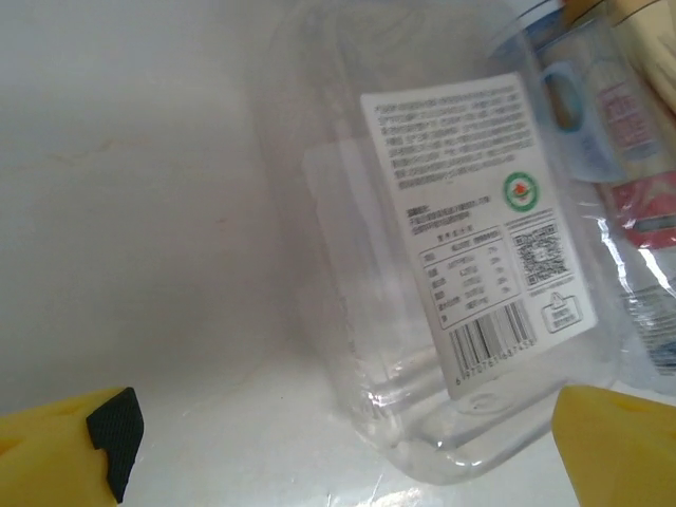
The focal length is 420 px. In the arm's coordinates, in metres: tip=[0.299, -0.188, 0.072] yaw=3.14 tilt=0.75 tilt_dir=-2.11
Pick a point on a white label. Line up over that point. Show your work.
White label: pixel (458, 147)
Where the gripper would land: (278, 380)
Gap right in the image ~ 0.037 m
Gap up in the image ~ 0.069 m
Image right, in the arm's axes = (cos(yaw), sin(yaw)) = (cos(3.14), sin(3.14)) = (-1.000, 0.002)
Image up, in the arm's axes = (-sin(yaw), cos(yaw)) = (-0.002, -1.000)
Move = gap right * image right + gap up * image up = 0.037 * (-1.000, 0.002) + 0.069 * (-0.002, -1.000) = (-0.037, -0.069) m
Target = tip + move = (0.299, -0.188) + (-0.037, -0.069) = (0.262, -0.257) m
Distance to move = sqrt((-0.037)**2 + (-0.069)**2) = 0.078 m
Already lined up (within 0.02 m)? 0.078 >= 0.02, so no
